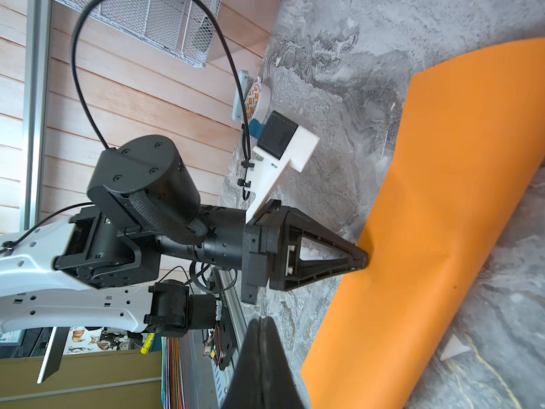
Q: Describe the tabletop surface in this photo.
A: It is a grey surface with a marble-like pattern.
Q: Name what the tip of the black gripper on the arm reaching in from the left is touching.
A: An orange sheet
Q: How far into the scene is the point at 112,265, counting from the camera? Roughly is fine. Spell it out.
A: Twenty centimetres
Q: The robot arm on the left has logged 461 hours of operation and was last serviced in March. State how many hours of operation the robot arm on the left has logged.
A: 461 hours
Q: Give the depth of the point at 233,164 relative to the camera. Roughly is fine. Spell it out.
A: Sixty-two centimetres
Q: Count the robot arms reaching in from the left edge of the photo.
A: One
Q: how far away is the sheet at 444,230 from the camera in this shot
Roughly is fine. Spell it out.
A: Fifteen centimetres
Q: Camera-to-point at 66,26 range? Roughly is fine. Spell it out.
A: Forty-four centimetres
